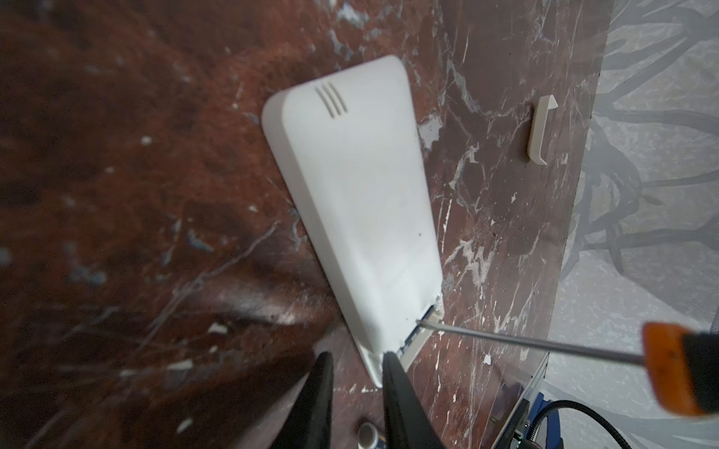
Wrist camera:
Order point column 217, row 61 and point column 472, row 121 by distance to the camera: which is closest? Answer: point column 217, row 61
what is distance of point column 233, row 355 to the camera Answer: about 77 mm
Find out if point column 560, row 224 is farther than 300 mm from the camera Answer: yes
